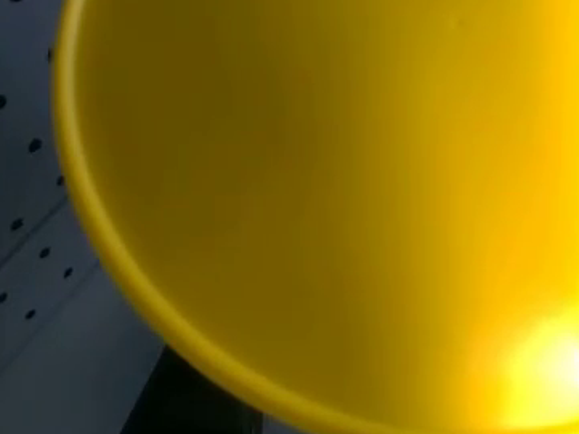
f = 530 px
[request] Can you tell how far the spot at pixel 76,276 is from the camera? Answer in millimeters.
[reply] 265 mm
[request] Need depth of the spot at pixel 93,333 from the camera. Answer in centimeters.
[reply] 25.4 cm
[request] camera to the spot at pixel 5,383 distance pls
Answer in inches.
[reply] 9.7 in
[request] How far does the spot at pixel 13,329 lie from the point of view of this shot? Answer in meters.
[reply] 0.246 m
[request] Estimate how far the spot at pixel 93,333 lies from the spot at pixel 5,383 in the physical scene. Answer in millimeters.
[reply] 45 mm
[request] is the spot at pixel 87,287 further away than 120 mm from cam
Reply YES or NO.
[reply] YES
